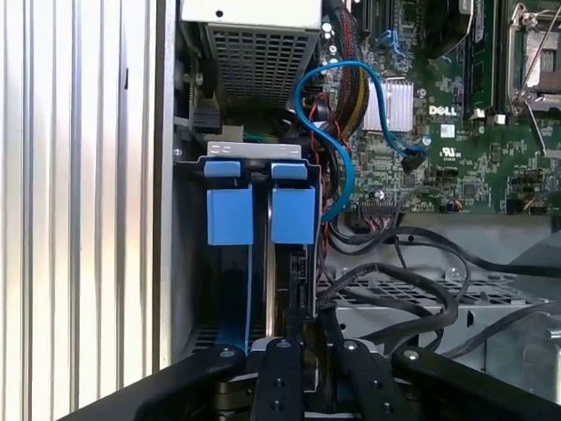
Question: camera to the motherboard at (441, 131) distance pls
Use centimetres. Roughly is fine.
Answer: 31 centimetres

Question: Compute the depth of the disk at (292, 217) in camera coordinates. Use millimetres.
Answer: 166 millimetres

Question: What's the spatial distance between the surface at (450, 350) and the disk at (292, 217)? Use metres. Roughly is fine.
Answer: 0.15 metres

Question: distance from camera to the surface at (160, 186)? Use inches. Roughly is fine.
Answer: 6 inches

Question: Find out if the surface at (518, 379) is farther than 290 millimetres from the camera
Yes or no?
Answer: no

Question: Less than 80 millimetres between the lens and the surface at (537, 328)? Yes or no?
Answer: no

